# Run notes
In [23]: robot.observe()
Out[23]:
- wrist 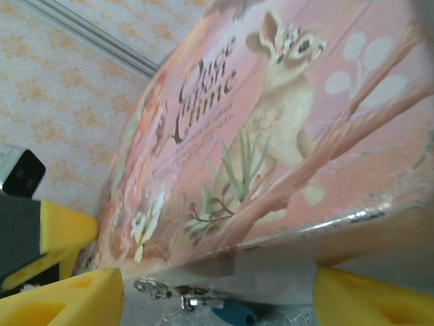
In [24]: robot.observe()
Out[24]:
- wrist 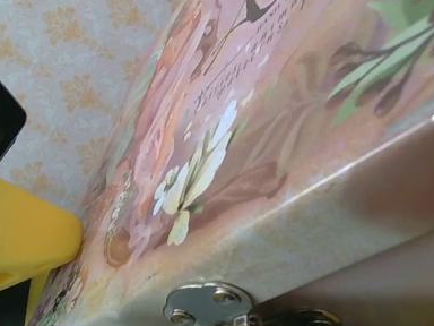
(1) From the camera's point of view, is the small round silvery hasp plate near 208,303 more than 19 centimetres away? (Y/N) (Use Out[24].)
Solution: N
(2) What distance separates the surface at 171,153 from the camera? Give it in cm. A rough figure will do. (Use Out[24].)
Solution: 11
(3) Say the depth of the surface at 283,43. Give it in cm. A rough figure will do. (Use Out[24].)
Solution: 8
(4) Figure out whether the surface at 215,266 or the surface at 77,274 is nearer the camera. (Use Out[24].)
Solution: surface at 215,266
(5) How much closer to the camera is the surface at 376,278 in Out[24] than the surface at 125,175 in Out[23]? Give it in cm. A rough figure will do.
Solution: 14
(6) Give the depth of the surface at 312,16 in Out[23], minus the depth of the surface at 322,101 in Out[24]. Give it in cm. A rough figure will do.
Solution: 4
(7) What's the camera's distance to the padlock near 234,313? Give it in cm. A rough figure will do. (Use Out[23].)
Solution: 16
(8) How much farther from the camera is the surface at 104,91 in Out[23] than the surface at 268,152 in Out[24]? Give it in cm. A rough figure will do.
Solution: 68
